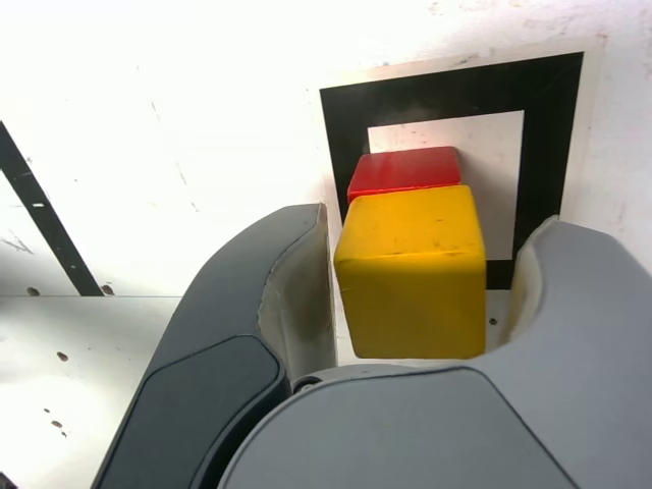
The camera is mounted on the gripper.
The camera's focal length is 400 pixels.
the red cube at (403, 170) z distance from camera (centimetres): 15.0
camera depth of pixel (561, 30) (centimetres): 13.8
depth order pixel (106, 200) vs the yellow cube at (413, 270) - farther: pixel (106, 200)
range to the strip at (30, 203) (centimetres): 23.4
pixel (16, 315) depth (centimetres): 29.8
